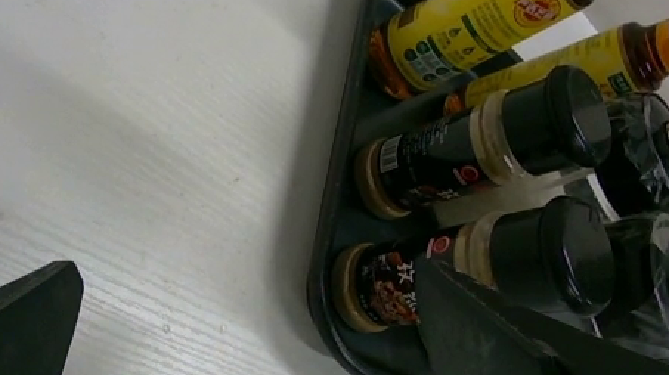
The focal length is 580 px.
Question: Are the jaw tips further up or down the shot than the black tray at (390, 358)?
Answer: up

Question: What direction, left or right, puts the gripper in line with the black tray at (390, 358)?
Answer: right

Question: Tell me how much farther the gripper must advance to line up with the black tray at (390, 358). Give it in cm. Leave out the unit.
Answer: 3.7

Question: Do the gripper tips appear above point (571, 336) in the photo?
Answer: yes

